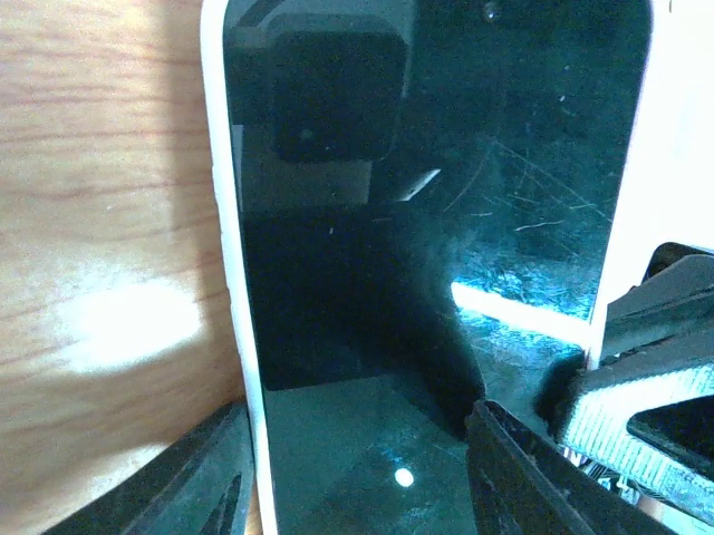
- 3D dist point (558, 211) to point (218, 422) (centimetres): 8.1
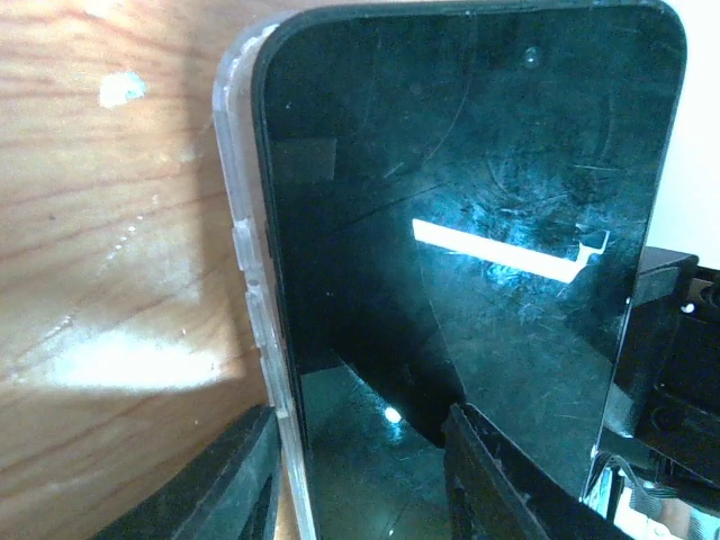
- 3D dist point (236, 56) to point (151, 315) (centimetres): 4.7
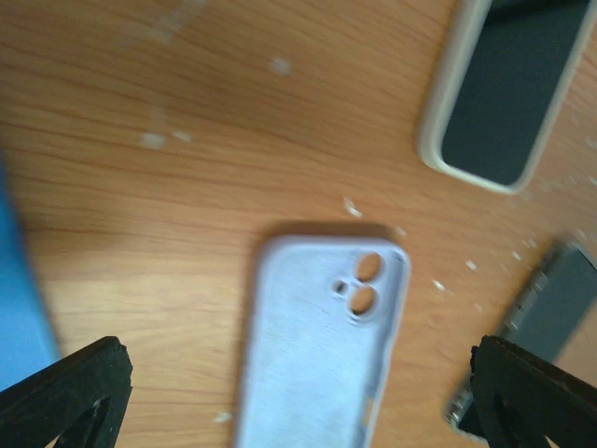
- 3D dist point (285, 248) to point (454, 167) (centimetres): 8.9
